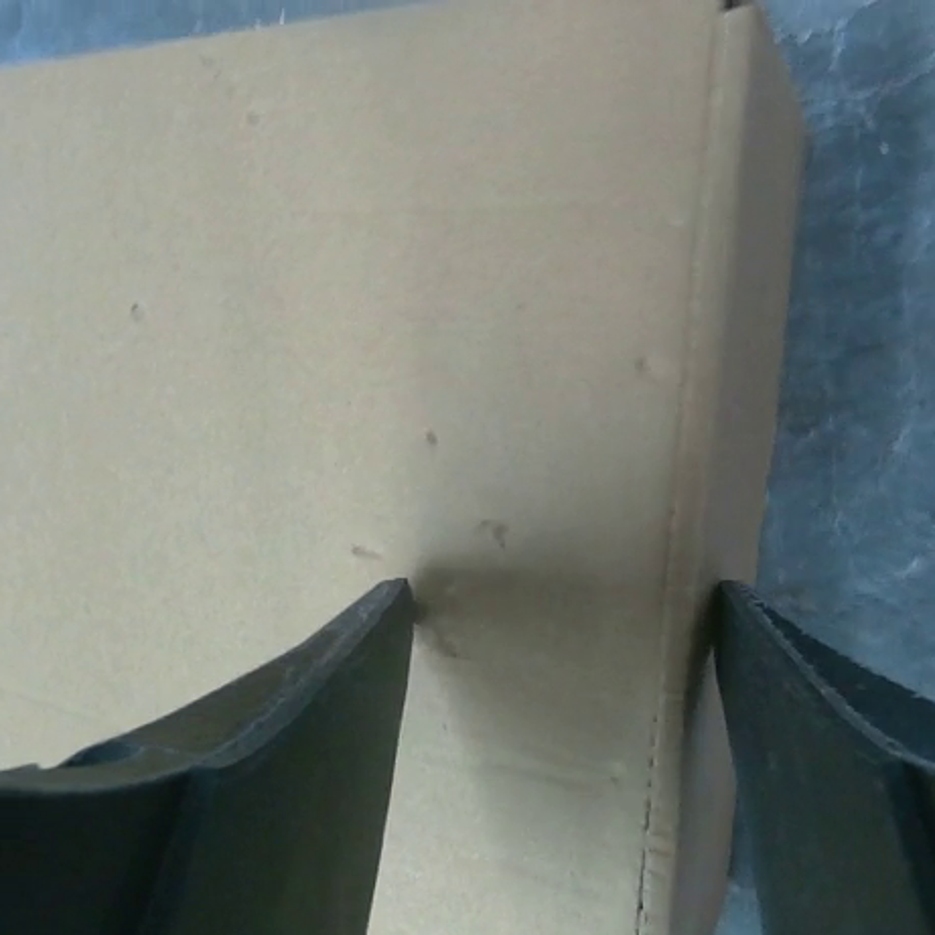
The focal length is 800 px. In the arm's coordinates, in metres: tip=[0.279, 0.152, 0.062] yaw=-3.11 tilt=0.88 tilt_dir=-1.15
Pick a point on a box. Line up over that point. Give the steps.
Box: at (323, 309)
Where the gripper would land: (563, 599)
Offset right in the image ≈ -0.042 m
Offset up in the image ≈ 0.054 m
Image right, in the arm's axes = (cos(yaw), sin(yaw)) = (cos(-3.11), sin(-3.11)) = (-1.000, -0.032)
Image up, in the arm's axes = (-sin(yaw), cos(yaw)) = (0.032, -1.000)
Move = offset right · image right + offset up · image up = -0.042 · (-1.000, -0.032) + 0.054 · (0.032, -1.000) = (0.044, -0.053) m
Target = tip + move = (0.279, 0.152) + (0.044, -0.053) = (0.323, 0.099) m
Distance to move = √(0.044² + (-0.053)²) = 0.069 m
Already lined up (within 0.02 m)? 0.069 ≥ 0.02, so no
